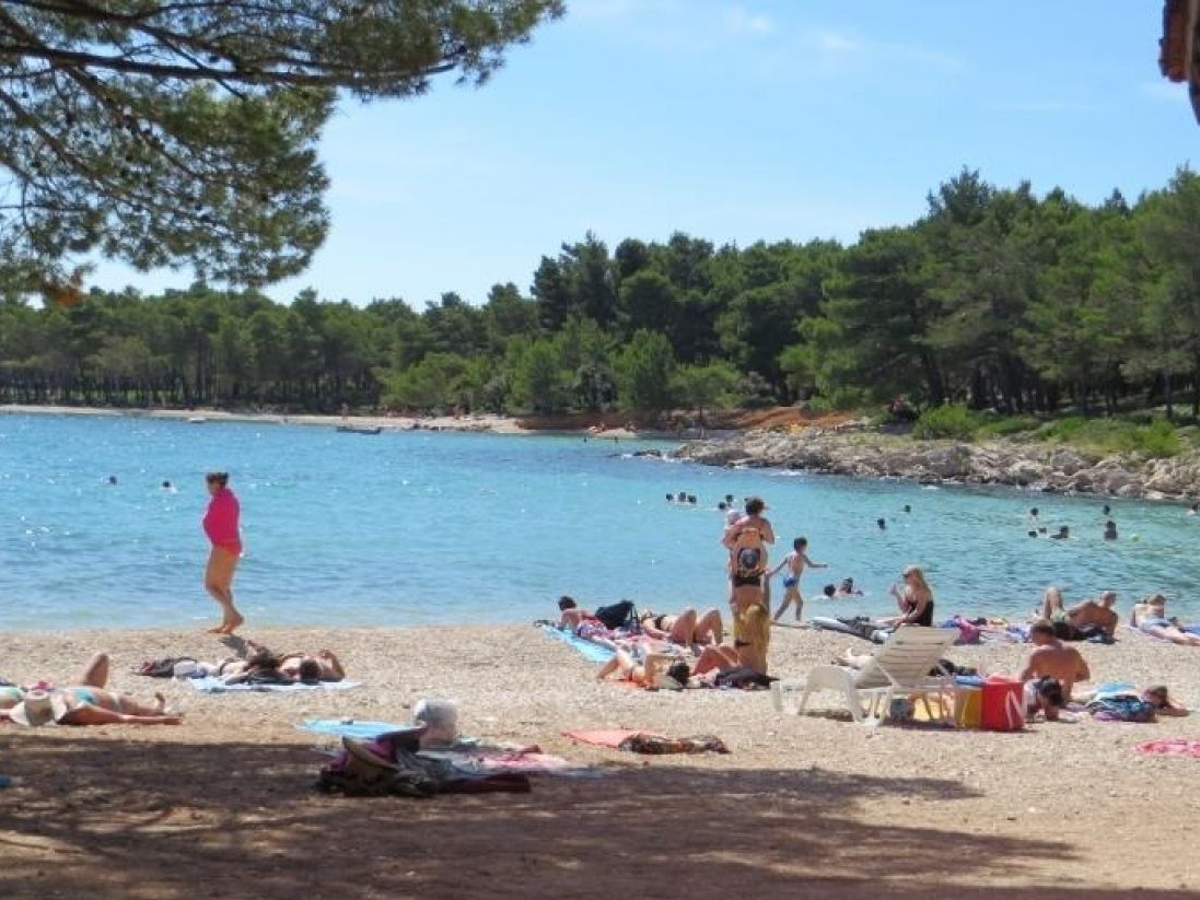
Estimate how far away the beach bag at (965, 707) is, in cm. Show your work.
Endpoints: (967, 685), (967, 729)
Real size ~ 31.8 cm
Size in pixels = 729 - 685 = 44 px
Focal length ~ 1660 px
Distance = focal length * real size / size in pixels = 1660 * 31.8 / 44 = 1199.7 cm
